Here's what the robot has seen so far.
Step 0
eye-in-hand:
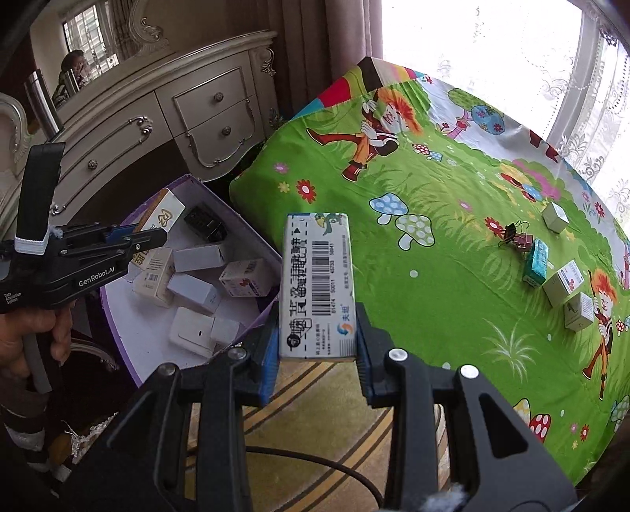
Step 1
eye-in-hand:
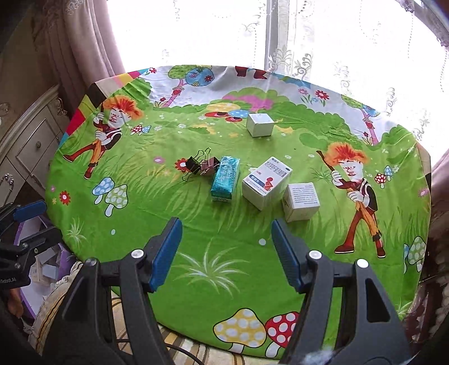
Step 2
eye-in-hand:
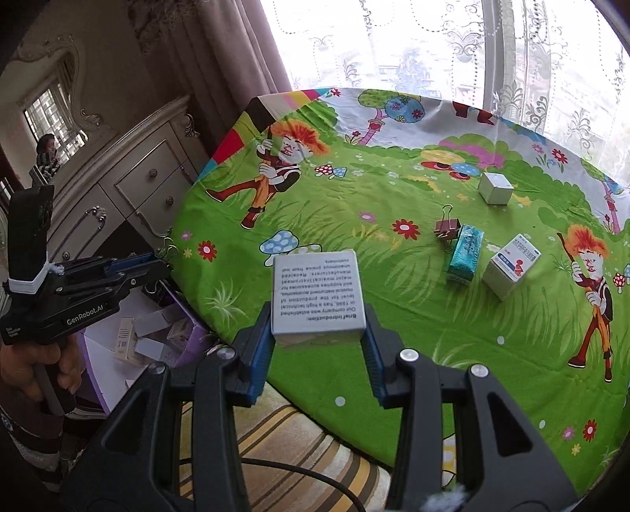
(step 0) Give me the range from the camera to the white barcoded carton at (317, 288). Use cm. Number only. 10.6
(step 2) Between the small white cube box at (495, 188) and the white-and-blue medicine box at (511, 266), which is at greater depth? small white cube box
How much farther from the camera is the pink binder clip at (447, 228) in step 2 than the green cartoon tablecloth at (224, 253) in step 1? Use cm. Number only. 6.0
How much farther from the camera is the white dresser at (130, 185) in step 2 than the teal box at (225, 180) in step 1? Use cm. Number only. 26.3
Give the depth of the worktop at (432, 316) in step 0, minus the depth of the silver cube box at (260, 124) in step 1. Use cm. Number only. -9.6
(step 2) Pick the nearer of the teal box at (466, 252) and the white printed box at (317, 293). white printed box
